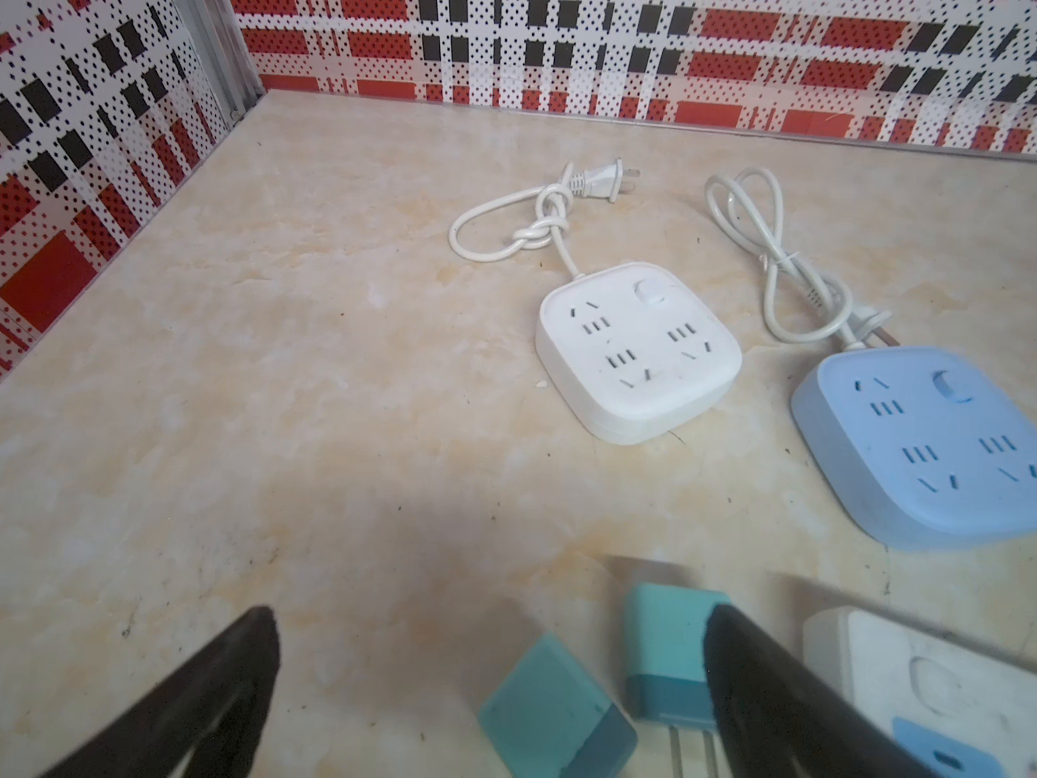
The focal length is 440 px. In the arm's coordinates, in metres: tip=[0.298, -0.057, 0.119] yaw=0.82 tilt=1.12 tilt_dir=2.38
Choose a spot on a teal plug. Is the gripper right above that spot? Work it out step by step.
Teal plug: at (555, 727)
Where the gripper would land: (482, 689)
Error right in the picture ≈ 0.026 m
Error up in the picture ≈ -0.013 m
Picture right, in the arm's axes = (cos(yaw), sin(yaw)) = (cos(0.82), sin(0.82)) = (0.682, 0.731)
Picture up, in the arm's axes = (-sin(yaw), cos(yaw)) = (-0.731, 0.682)
Move = error right × picture right + error up × picture up = 0.026 × (0.682, 0.731) + (-0.013) × (-0.731, 0.682) = (0.027, 0.010) m
New position = tip + move = (0.298, -0.057) + (0.027, 0.010) = (0.325, -0.047) m
Length of the move = √(0.027² + 0.010²) = 0.029 m
Lined up (within 0.02 m)? 0.029 ≥ 0.02, so no
